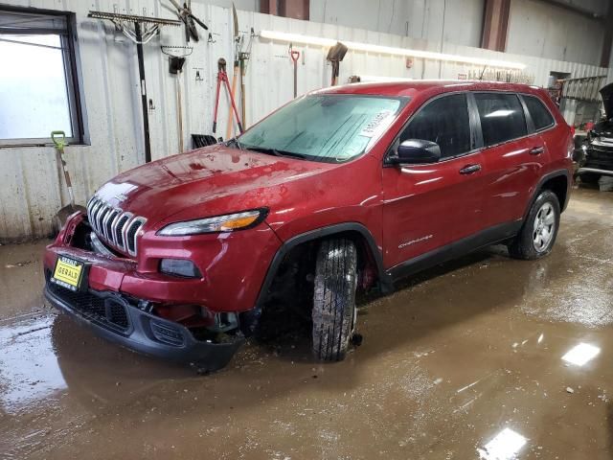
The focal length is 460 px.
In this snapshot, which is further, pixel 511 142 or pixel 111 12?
pixel 111 12

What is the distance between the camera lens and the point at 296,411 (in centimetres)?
228

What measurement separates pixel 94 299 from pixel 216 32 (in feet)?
14.1

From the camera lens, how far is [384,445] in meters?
2.06

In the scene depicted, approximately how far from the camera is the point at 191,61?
5.53 m

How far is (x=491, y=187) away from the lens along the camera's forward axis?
3.45 m

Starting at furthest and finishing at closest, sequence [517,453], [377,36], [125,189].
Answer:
[377,36] → [125,189] → [517,453]

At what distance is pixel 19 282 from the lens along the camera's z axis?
3.80 m

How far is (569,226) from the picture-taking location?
5.72 metres

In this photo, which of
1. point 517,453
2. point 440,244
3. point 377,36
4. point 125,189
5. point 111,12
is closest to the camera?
point 517,453

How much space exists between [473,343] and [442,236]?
74 centimetres

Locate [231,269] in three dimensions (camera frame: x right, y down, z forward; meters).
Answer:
(-0.36, 0.19, 2.18)

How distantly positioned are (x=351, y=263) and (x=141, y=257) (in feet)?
3.65

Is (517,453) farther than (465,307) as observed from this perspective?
No

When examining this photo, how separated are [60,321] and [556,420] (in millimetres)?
3030

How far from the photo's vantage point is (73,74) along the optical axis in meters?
4.88

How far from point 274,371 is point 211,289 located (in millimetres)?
733

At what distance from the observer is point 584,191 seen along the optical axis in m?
7.98

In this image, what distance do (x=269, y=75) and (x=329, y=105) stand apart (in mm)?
3293

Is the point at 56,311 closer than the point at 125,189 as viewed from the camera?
No

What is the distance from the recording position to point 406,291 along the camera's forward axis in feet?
12.1

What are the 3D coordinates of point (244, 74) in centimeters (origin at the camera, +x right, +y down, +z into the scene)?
(-81, -204, 603)

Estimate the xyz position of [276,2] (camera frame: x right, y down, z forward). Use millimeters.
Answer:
(-454, -3422, 6934)
